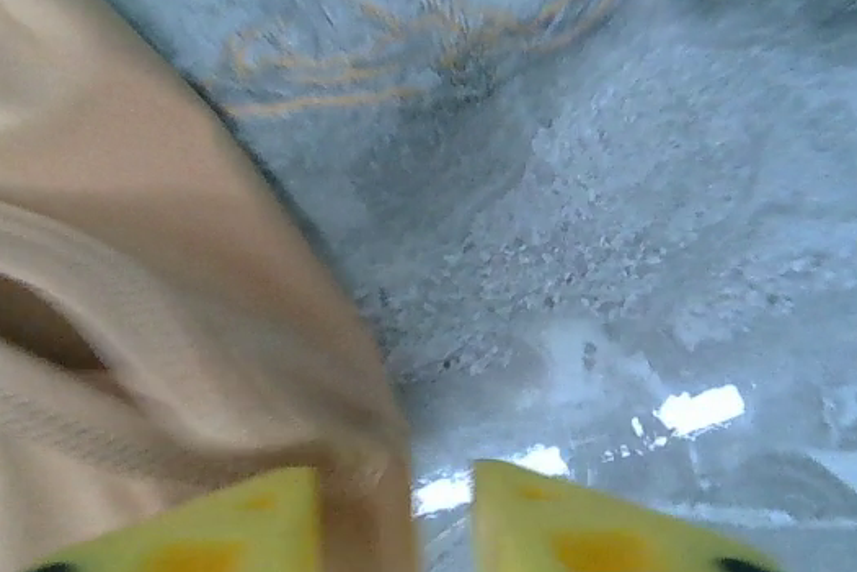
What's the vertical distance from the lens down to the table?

~11.7 centimeters

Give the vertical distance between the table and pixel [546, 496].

~4.2 centimeters

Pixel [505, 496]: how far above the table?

~4.3 centimeters

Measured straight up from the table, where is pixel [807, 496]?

~0.0 centimeters

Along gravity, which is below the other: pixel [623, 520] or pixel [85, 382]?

pixel [85, 382]

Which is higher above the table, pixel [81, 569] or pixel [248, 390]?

pixel [81, 569]

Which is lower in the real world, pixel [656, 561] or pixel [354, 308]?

pixel [354, 308]

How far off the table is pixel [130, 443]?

~2.2 centimeters

